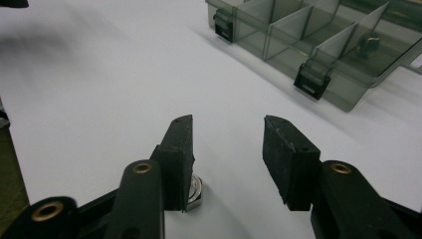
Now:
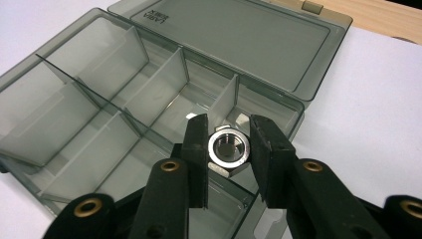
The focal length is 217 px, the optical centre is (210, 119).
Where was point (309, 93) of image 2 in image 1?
out of view
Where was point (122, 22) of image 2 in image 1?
out of view
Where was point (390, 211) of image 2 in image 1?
on the gripper
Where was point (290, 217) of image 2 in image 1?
on the gripper
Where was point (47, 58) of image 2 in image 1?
out of view
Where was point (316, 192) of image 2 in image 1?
on the gripper
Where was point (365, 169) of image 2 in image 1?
out of view
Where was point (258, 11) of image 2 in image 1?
out of view
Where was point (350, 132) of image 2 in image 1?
out of view
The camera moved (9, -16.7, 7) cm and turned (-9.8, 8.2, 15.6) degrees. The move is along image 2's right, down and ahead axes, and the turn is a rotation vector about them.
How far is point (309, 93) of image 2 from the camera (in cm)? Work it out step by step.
In image 1: out of view, so can't triangulate
Estimated depth: about 17.7 cm
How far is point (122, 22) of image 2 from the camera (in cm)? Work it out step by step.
In image 1: out of view, so can't triangulate
Estimated depth: about 18.5 cm
